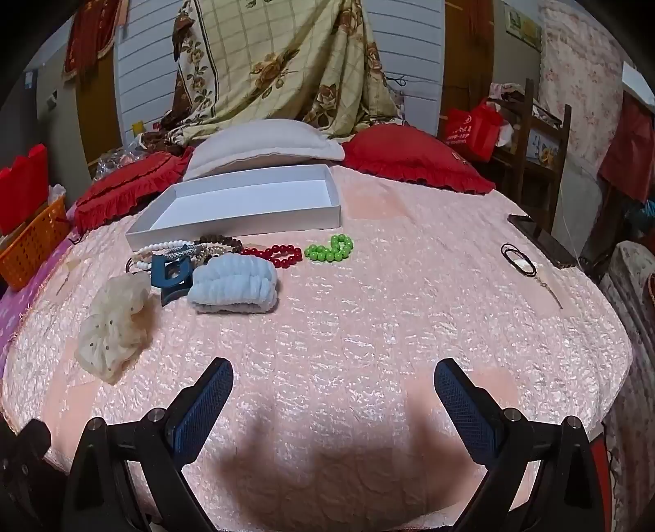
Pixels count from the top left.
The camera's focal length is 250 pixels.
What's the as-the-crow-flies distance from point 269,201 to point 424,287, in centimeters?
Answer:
28.8 centimetres.
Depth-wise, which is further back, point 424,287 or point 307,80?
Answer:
Point 307,80.
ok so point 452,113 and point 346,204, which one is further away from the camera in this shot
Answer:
Point 452,113.
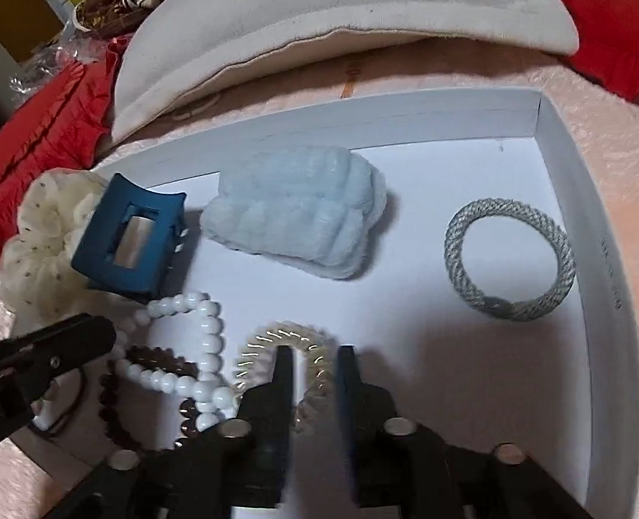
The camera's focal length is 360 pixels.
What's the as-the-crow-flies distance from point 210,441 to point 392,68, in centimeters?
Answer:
26.1 centimetres.
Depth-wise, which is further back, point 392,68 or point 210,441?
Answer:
Point 392,68.
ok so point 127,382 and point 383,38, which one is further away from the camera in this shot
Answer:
Point 383,38.
